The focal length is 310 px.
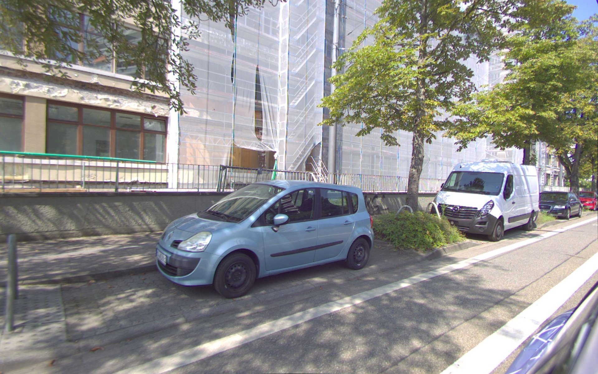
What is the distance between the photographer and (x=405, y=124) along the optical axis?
11.2 metres

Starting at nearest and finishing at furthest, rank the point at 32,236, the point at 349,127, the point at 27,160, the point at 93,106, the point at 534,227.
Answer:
the point at 32,236 → the point at 534,227 → the point at 27,160 → the point at 93,106 → the point at 349,127

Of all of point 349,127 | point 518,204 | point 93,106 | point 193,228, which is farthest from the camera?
point 349,127

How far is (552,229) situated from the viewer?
11.7 m

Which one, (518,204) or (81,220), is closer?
(81,220)

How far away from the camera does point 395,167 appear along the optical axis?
27.3 metres

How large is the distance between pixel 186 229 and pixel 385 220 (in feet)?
18.0

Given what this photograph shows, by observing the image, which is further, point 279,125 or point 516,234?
point 279,125

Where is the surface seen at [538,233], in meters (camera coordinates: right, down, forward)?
(8.44, 1.66, 10.71)

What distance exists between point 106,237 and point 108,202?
0.80m

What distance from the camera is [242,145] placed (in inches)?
783

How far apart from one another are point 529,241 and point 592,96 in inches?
654

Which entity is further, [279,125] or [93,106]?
[279,125]

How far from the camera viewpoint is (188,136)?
17.7 meters

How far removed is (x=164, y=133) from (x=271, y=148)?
609 cm

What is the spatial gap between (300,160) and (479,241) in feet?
39.6

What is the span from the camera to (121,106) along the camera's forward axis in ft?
50.5

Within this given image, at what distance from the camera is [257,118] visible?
1842 cm

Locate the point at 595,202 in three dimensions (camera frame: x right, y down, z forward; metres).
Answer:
(22.12, 1.34, 22.79)

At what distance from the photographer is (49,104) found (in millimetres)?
14177

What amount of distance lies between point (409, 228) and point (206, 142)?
1203 centimetres

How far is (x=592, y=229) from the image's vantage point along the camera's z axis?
1139 cm

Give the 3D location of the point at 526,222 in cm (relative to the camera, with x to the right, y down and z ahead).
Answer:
(838, 137, 1119)
